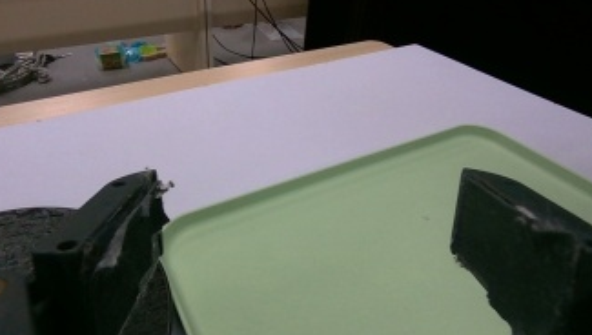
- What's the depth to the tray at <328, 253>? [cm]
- Approximately 30.3 cm.
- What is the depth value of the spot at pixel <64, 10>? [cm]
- Close to 137.2 cm.
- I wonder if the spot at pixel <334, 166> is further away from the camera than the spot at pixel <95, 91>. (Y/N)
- N.
